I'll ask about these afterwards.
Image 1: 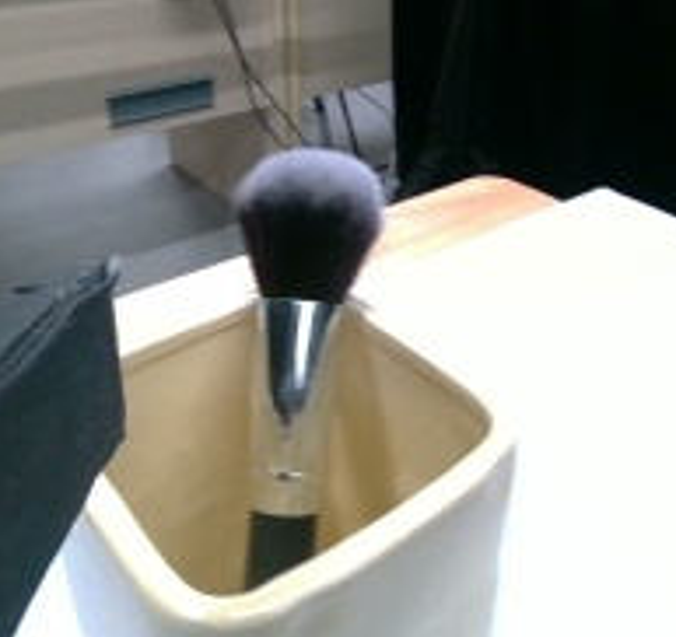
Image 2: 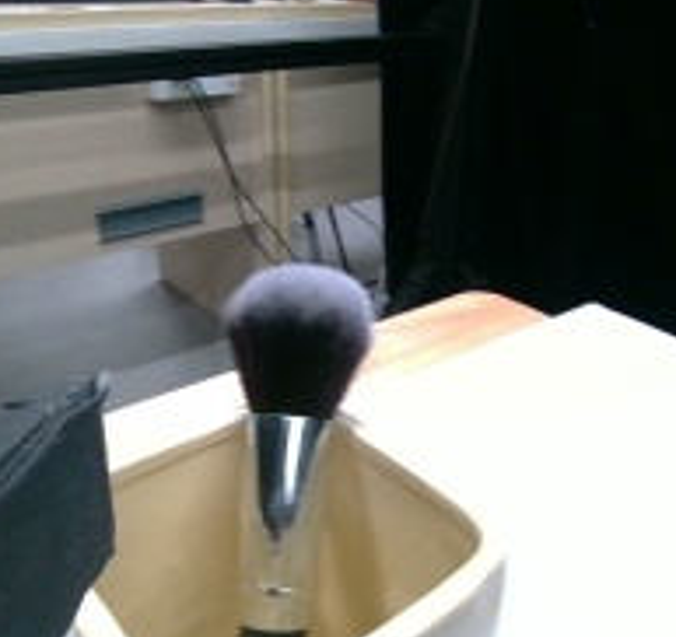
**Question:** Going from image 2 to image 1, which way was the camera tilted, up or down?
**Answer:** down

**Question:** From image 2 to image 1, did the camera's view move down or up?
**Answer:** down

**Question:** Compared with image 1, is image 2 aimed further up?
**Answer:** yes

